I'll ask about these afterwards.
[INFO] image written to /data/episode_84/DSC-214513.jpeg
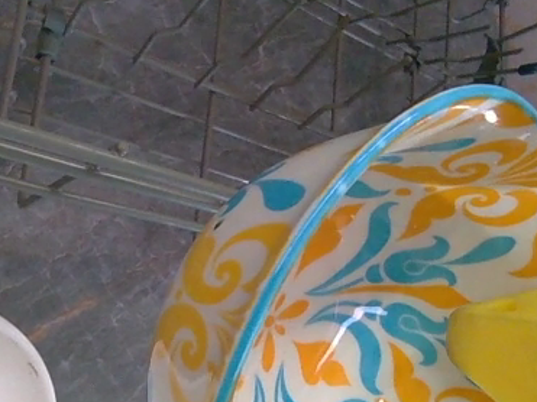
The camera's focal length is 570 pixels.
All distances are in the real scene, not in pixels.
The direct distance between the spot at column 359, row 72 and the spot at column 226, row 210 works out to 45.4 centimeters.
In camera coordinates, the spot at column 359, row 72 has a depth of 52.9 centimeters.
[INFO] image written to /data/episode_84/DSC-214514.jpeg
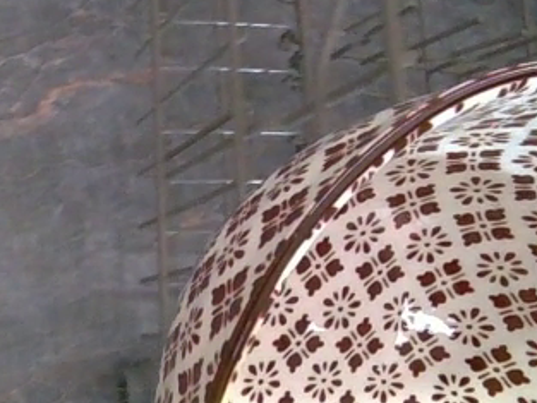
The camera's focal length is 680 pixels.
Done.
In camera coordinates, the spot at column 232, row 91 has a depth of 45.2 centimeters.
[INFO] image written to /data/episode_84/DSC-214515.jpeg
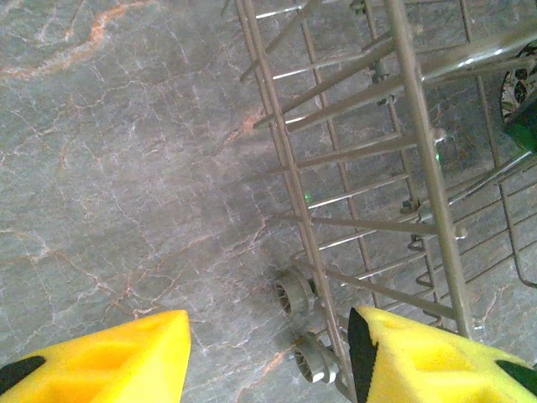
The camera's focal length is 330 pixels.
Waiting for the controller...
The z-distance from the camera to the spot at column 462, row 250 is 32.7 centimeters.
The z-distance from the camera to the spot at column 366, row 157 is 28.3 centimeters.
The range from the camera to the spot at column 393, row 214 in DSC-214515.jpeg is 29.4 centimeters.
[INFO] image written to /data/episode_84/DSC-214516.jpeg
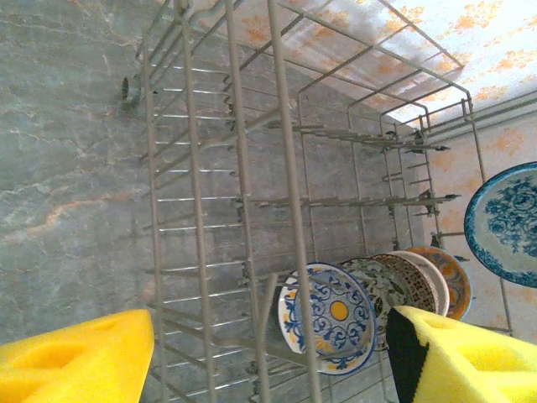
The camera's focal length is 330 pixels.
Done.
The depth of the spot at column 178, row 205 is 37.1 centimeters.
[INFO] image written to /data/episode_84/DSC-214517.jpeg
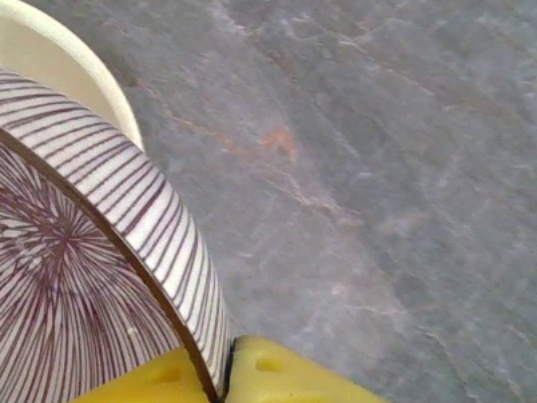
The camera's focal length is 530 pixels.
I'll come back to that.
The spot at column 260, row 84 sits 23.1 centimeters from the camera.
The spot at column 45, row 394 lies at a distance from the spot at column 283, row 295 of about 14.1 centimeters.
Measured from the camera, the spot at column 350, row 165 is 25.2 centimeters away.
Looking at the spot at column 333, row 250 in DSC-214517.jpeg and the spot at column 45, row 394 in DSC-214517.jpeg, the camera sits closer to the spot at column 45, row 394 in DSC-214517.jpeg.
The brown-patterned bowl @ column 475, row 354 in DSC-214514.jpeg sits 16.1 centimeters from the camera.
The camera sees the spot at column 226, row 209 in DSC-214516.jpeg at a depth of 40.8 centimeters.
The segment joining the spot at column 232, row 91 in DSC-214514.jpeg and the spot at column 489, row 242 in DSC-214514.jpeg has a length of 31.9 centimeters.
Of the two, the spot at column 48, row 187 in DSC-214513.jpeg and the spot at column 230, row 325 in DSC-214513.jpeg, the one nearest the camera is the spot at column 230, row 325 in DSC-214513.jpeg.
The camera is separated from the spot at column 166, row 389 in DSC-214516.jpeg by 32.8 centimeters.
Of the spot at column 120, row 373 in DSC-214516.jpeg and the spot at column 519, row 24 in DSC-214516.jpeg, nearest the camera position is the spot at column 120, row 373 in DSC-214516.jpeg.
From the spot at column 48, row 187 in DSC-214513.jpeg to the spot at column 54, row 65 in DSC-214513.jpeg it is 7.8 centimeters.
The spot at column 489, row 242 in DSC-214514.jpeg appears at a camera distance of 15.2 centimeters.
